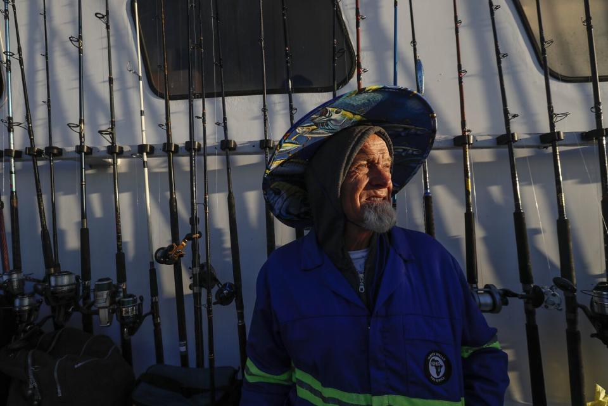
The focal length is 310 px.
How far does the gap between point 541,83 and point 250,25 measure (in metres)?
2.63

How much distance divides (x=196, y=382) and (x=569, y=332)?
252cm

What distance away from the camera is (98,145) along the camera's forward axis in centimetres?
290

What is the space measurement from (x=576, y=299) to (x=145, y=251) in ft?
10.9

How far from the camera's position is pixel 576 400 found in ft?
6.73

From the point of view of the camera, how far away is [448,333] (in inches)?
42.0

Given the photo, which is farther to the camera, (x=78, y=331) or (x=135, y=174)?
(x=135, y=174)

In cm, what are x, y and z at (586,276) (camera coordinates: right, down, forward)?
(233, 60, 256)

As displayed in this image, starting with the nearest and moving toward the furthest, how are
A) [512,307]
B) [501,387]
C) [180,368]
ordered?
[501,387] < [180,368] < [512,307]

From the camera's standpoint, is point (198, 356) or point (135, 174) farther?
point (135, 174)

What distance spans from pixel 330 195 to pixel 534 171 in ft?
7.75

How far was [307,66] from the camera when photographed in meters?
2.83

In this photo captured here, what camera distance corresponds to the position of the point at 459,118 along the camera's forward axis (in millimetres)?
2703

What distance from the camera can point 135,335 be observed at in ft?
9.11

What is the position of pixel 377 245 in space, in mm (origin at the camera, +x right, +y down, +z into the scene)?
(289, 167, 1221)

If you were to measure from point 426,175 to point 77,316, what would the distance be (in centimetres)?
328

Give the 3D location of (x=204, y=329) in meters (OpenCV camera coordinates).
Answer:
(-0.87, 1.10, 2.71)

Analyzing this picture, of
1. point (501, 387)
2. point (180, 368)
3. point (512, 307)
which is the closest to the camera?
point (501, 387)

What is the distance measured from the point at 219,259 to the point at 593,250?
3.14 m

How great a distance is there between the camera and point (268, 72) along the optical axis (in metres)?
2.85

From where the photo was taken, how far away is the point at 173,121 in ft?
9.41

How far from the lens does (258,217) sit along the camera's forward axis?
276 cm
